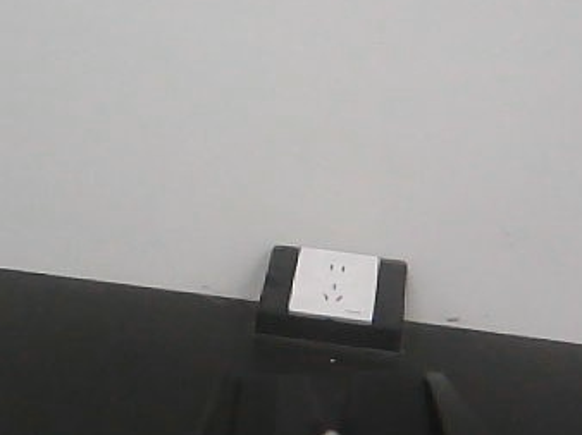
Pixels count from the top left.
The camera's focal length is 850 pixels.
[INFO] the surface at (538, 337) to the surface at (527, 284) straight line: 6.1 centimetres
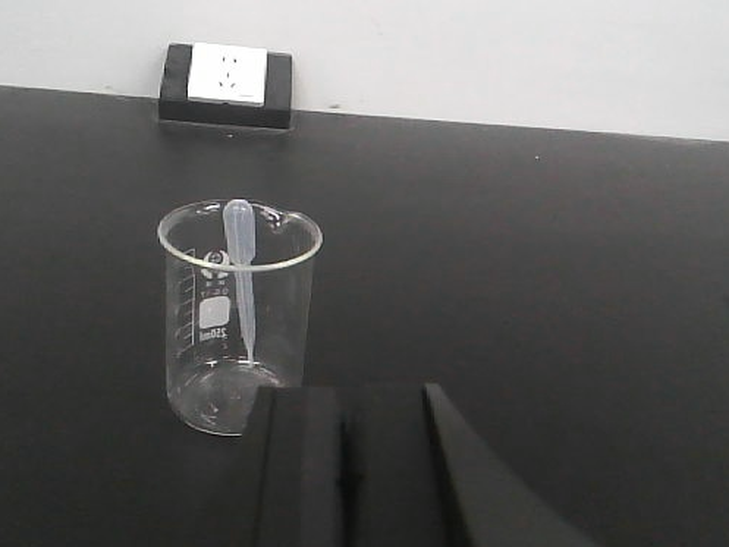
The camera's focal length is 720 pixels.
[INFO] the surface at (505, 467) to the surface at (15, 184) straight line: 46.5 centimetres
